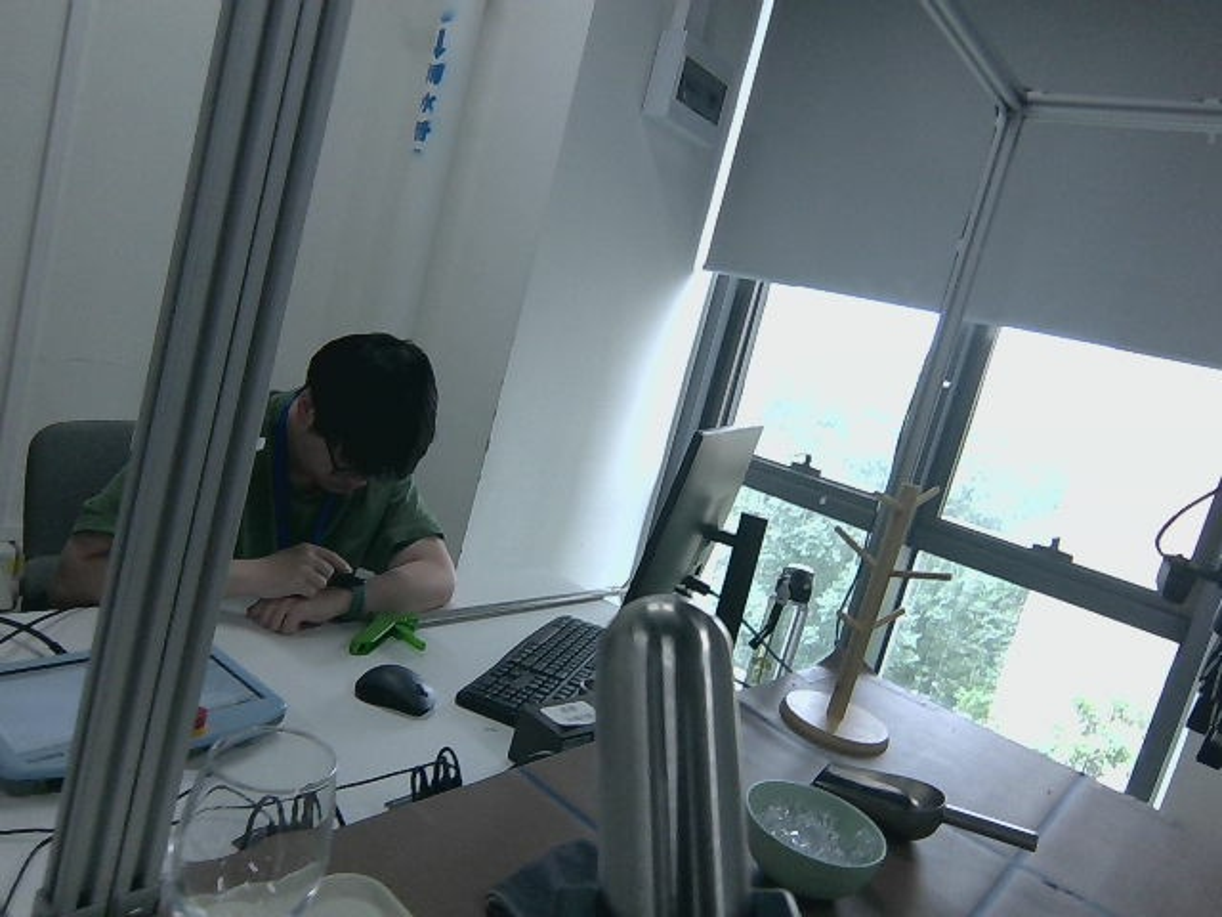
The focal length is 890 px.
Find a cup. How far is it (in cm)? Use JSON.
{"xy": [222, 870], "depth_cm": 42.1}
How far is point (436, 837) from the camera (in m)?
0.736
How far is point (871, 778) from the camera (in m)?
1.000
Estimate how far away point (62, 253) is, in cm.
215.3
